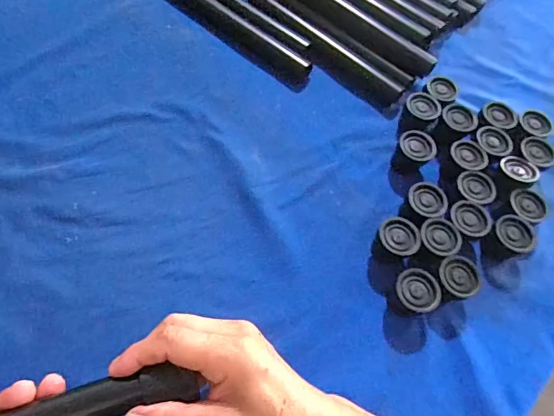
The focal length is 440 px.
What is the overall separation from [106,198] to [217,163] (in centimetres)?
11.1

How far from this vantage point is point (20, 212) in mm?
377

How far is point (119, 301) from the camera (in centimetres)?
36.1

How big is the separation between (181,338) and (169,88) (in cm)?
29.4

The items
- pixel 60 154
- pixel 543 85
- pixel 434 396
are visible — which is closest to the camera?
pixel 434 396

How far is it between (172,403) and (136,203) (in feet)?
0.643

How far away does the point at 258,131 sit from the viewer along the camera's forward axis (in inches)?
17.52

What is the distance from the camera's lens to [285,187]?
0.422 metres

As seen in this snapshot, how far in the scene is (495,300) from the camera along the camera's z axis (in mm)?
405

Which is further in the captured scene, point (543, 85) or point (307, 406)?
point (543, 85)

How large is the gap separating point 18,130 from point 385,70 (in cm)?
39.3

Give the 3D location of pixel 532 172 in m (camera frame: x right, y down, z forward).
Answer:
(0.240, -0.034, 0.431)

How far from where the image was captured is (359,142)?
0.462 m

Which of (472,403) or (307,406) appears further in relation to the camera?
(472,403)

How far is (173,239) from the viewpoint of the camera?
0.392m

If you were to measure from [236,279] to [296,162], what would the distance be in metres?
0.133

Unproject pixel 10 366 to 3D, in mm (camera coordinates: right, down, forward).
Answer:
(-207, 123, 329)

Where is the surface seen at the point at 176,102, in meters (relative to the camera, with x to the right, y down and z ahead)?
(-0.108, -0.112, 0.453)

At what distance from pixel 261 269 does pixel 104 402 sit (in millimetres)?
160

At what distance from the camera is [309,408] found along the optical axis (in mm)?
279

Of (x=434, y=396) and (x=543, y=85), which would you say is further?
(x=543, y=85)

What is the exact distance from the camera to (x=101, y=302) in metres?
0.359

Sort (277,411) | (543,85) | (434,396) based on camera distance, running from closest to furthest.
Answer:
1. (277,411)
2. (434,396)
3. (543,85)
